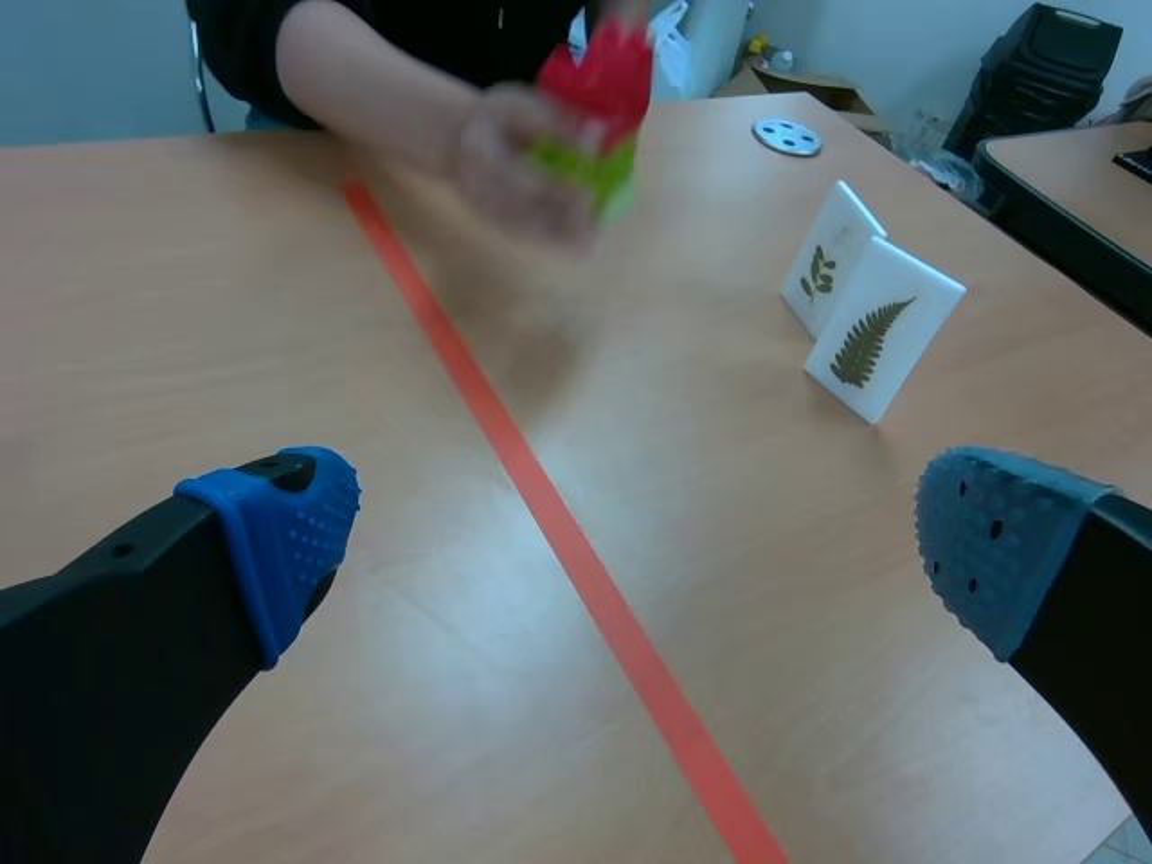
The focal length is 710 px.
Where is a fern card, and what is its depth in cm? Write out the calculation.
Location: (893, 305)
Endpoints: (832, 393), (920, 262)
Size in pixels = sqrt((920 - 832)^2 + (393 - 262)^2) = 158 px
True size: about 10.4 cm
Depth = focal length * true size / size in pixels = 710 * 10.4 / 158 = 46.7 cm
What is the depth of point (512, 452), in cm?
40.2
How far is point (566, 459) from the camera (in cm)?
40.5
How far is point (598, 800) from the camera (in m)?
0.291
